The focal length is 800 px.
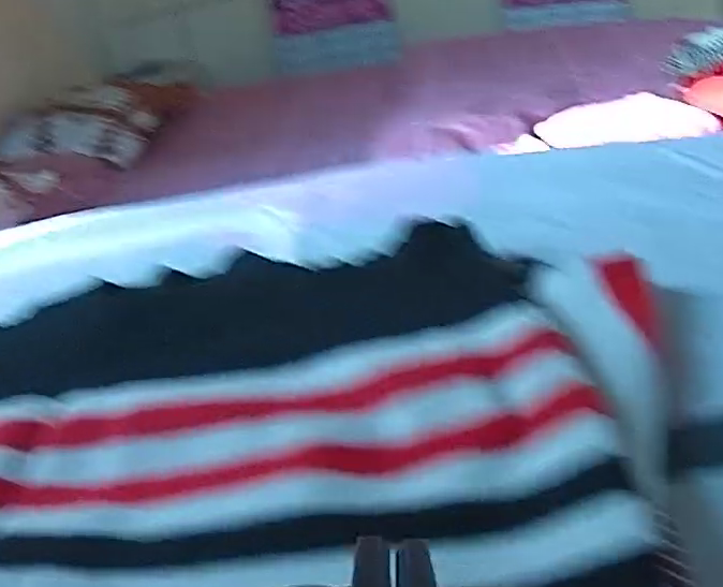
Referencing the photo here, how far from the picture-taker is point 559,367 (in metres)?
0.26

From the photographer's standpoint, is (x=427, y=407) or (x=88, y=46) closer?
(x=427, y=407)

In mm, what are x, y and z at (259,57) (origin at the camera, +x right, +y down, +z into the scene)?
(-346, -796, 2607)

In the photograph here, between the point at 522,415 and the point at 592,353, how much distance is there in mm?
44

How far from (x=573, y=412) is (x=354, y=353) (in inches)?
3.84

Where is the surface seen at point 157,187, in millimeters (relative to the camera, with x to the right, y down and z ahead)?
(-402, -213, 1541)

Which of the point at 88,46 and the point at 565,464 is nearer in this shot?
the point at 565,464

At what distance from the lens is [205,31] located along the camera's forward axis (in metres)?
2.57

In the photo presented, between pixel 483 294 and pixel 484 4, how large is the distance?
2.39 m

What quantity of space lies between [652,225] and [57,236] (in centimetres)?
39.3

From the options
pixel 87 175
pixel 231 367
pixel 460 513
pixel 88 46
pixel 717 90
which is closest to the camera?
pixel 460 513

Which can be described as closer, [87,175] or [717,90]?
[717,90]

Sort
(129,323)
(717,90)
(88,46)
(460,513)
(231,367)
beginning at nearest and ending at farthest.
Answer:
(460,513), (231,367), (129,323), (717,90), (88,46)

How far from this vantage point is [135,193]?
1.54 metres

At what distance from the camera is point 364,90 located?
1.83m

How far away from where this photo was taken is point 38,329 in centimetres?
40.2

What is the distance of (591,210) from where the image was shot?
0.40 metres

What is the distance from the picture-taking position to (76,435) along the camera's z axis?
289 millimetres

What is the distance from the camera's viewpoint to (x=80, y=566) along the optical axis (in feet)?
0.74

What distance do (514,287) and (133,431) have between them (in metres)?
0.16

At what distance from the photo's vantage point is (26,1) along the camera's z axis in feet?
6.69

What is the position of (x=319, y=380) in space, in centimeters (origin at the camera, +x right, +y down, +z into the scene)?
(-1.6, 3.1, 29.1)

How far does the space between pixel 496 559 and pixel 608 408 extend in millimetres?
70
